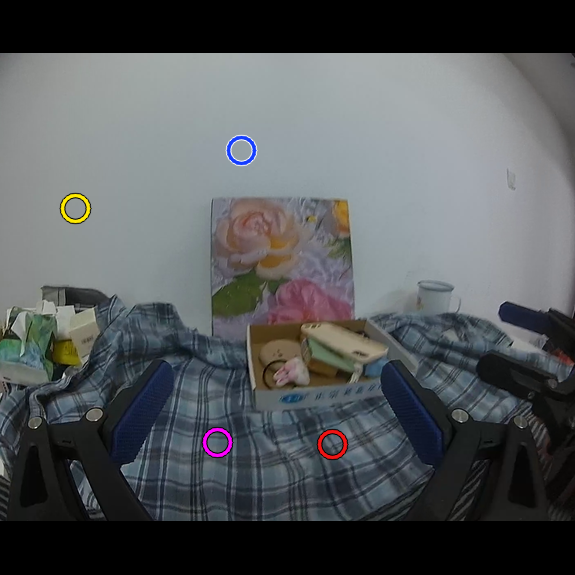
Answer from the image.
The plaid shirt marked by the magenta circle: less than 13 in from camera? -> Yes
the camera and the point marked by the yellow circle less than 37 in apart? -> Yes
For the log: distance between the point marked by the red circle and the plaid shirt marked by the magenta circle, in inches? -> 5.0
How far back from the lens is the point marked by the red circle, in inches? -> 9.2
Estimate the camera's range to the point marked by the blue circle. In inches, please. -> 19.8
